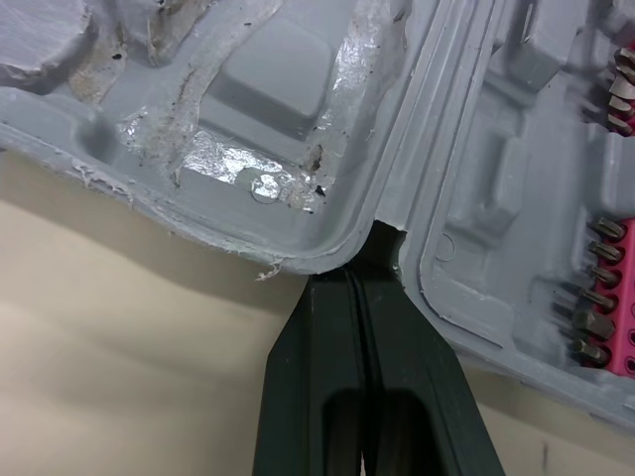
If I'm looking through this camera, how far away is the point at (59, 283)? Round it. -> Roughly 4 in from the viewpoint.
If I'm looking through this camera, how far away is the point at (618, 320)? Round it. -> Roughly 4 in from the viewpoint.
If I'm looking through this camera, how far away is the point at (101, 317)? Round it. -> Roughly 3 in from the viewpoint.
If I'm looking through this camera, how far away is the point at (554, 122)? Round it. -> Roughly 6 in from the viewpoint.
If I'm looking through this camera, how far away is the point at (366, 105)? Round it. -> Roughly 4 in from the viewpoint.
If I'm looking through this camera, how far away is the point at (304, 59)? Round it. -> Roughly 4 in from the viewpoint.
